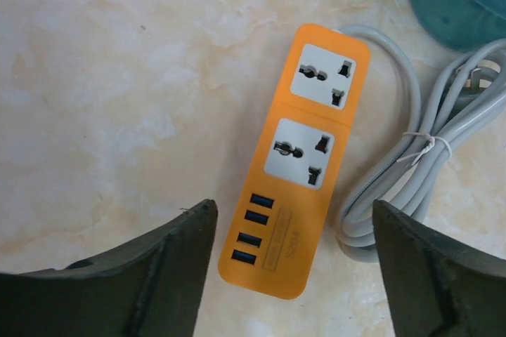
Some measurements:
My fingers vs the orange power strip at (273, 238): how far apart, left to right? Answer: Left: 1.1 cm
